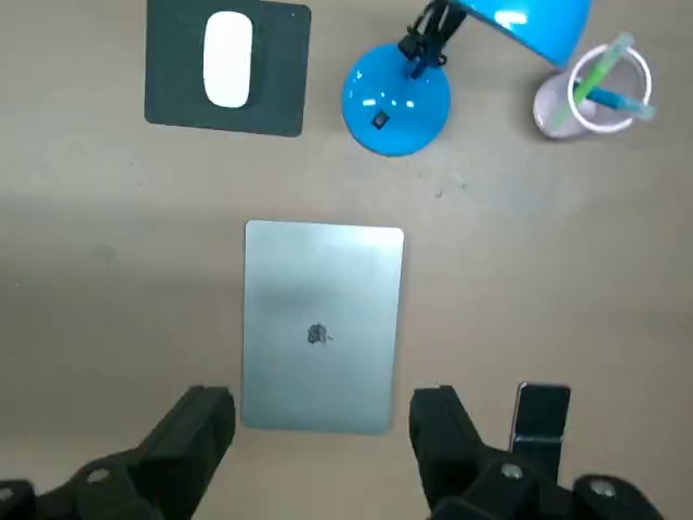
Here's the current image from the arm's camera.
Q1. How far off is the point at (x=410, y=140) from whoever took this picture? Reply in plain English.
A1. The point at (x=410, y=140) sits about 21.2in away.

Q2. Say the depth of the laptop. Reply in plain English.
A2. It's roughly 23.1in from the lens.

